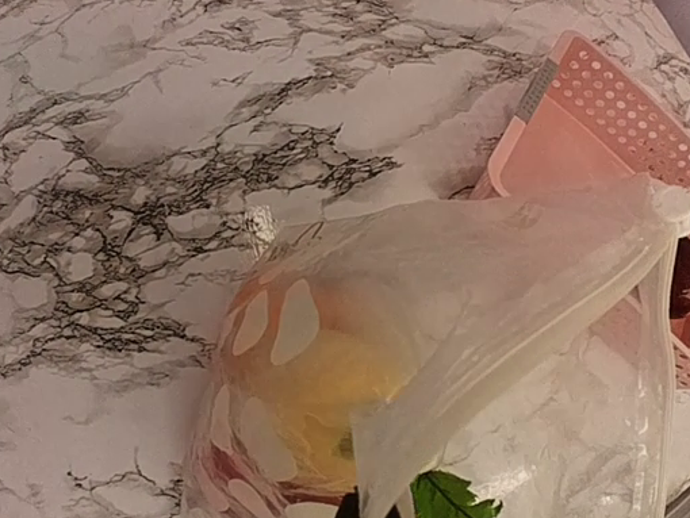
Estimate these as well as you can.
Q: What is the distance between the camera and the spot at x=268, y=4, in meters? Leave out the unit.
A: 0.381
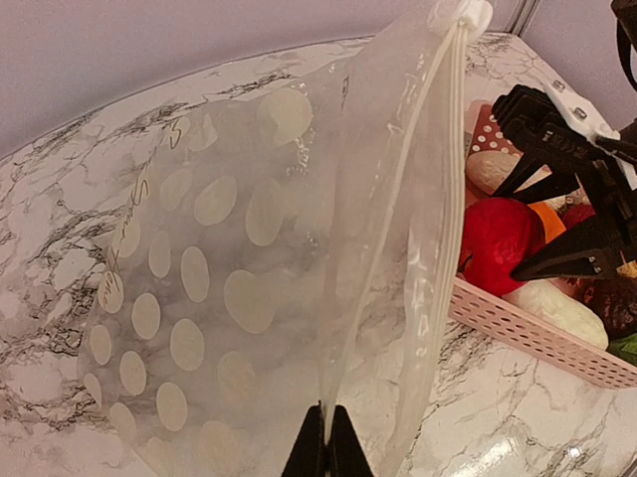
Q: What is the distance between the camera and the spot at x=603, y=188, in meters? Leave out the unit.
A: 0.151
